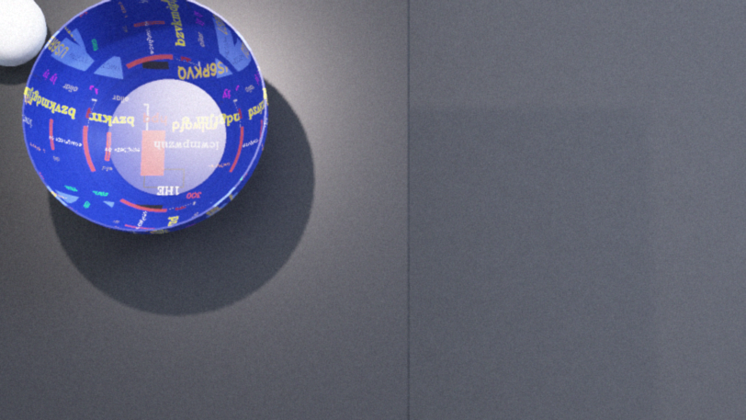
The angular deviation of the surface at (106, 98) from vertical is 48°.
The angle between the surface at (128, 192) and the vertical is 48°.
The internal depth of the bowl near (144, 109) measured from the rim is 9.5 cm.
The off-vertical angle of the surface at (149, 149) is 90°.
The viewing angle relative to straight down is 10°.
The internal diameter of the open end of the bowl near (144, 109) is 19.6 cm.
